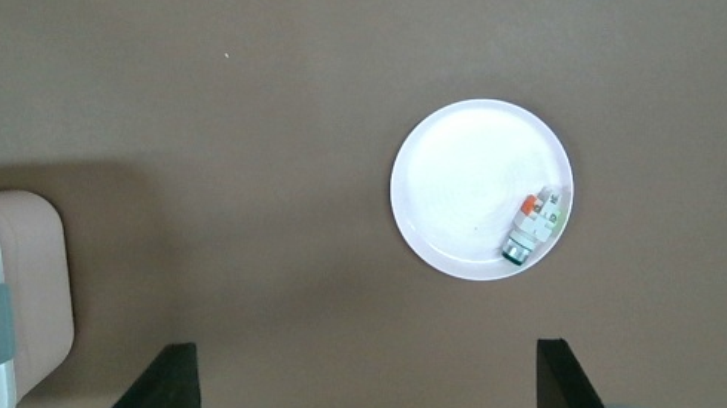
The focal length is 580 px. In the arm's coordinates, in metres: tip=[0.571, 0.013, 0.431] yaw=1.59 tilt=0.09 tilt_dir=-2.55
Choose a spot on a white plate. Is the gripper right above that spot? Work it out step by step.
White plate: at (469, 163)
Where the gripper would land: (411, 184)
Offset right in the picture ≈ 0.059 m
Offset up in the picture ≈ 0.021 m
Picture right, in the arm's axes = (cos(yaw), sin(yaw)) = (cos(1.59), sin(1.59)) = (-0.019, 1.000)
Picture up, in the arm's axes = (-sin(yaw), cos(yaw)) = (-1.000, -0.019)
Move = offset right × picture right + offset up × picture up = 0.059 × (-0.019, 1.000) + 0.021 × (-1.000, -0.019) = (-0.022, 0.059) m
Goal = tip + move = (0.571, 0.013) + (-0.022, 0.059) = (0.549, 0.072) m
Distance to move = √((-0.022)² + 0.059²) = 0.063 m
Lined up (within 0.02 m)? 0.063 ≥ 0.02, so no
